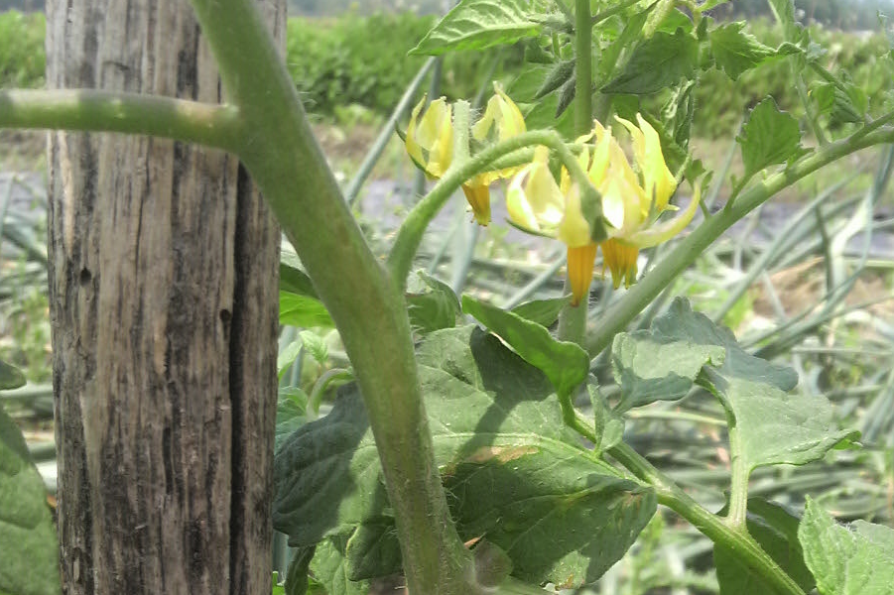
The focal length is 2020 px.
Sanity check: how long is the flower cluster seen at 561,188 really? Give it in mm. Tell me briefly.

Measured end to end, the flower cluster seen at 561,188 is approximately 67 mm.

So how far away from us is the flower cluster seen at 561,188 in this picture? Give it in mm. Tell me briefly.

The flower cluster seen at 561,188 sits 468 mm from the camera.

